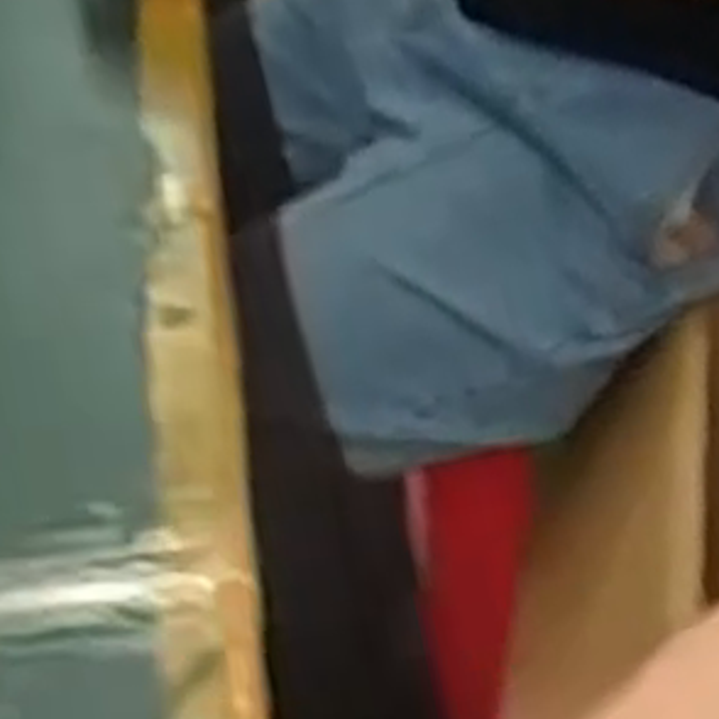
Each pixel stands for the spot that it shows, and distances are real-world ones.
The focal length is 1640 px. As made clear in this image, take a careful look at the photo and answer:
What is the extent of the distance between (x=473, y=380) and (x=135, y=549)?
38.4 cm

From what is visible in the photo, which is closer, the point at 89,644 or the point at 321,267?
the point at 89,644

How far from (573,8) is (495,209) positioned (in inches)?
4.45

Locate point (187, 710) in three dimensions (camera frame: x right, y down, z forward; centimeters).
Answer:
(-5.1, 10.3, 48.2)

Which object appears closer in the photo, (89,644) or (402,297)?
(89,644)

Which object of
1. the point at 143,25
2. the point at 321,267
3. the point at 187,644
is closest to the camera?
the point at 187,644

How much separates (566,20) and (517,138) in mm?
73

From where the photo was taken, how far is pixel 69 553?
52.8 cm

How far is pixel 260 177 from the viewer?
1035mm

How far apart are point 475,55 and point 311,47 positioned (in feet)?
0.553

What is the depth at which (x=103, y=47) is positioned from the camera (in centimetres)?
78.0

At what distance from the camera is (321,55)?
3.337ft

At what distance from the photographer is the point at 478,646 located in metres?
1.164

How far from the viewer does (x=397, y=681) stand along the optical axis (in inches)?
45.59

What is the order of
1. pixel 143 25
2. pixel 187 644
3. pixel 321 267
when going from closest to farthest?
pixel 187 644 → pixel 143 25 → pixel 321 267

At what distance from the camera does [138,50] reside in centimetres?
77.2

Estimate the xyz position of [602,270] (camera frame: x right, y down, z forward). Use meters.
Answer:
(0.128, -0.047, 0.867)

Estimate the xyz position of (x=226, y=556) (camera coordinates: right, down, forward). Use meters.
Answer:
(-0.043, 0.063, 0.526)

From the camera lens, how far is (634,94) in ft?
2.885

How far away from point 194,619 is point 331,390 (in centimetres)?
38.8

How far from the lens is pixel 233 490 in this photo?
56.6 cm

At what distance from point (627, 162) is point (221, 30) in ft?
1.034
